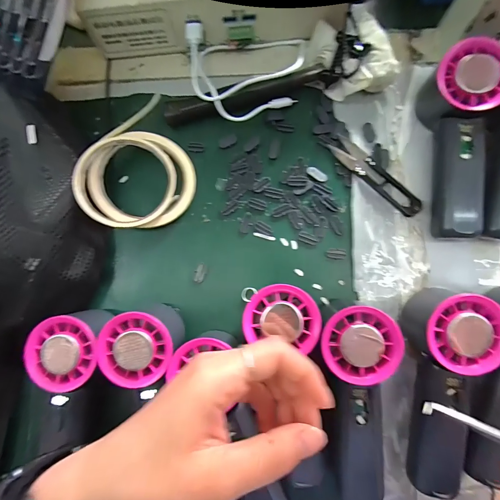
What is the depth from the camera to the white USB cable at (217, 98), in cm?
28.7
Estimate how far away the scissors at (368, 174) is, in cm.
28.0
